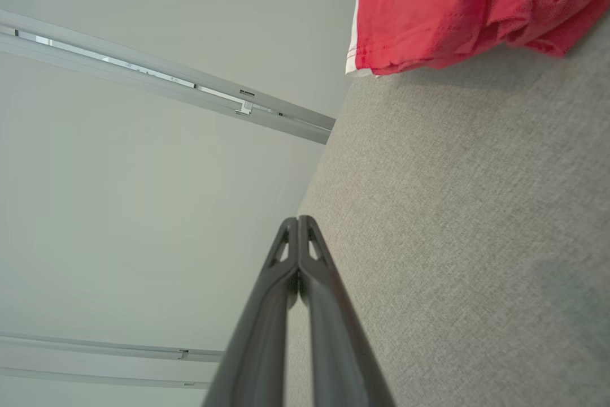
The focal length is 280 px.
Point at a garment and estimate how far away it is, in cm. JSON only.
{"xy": [436, 28], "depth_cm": 12.6}
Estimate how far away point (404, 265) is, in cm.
19.5
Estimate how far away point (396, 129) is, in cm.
24.1
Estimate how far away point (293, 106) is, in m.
0.696
